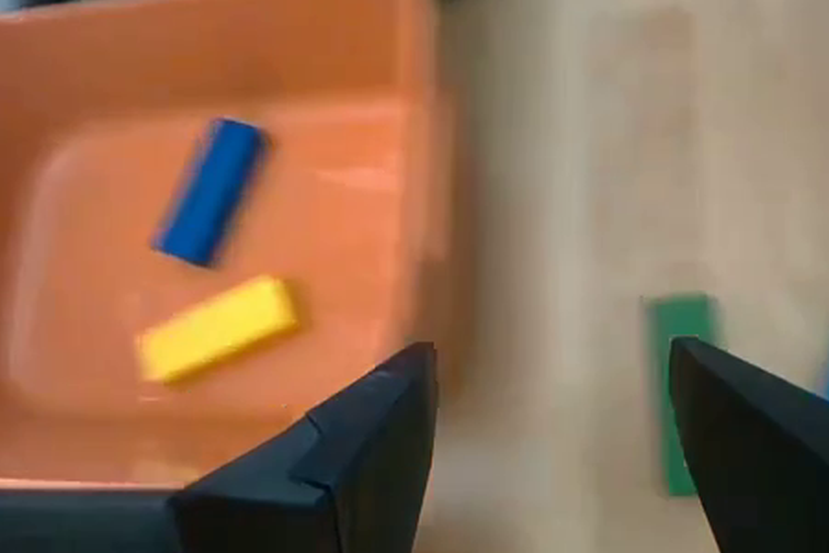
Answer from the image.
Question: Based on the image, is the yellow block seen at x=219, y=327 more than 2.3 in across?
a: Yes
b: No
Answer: b

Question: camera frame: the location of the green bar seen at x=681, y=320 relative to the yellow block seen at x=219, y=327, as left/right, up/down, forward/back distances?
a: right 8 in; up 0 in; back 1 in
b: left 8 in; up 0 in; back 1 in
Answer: a

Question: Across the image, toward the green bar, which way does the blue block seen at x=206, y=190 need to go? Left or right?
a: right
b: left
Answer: a

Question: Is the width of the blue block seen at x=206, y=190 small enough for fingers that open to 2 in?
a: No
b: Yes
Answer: b

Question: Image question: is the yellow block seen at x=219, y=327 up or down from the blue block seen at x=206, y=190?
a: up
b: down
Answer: b

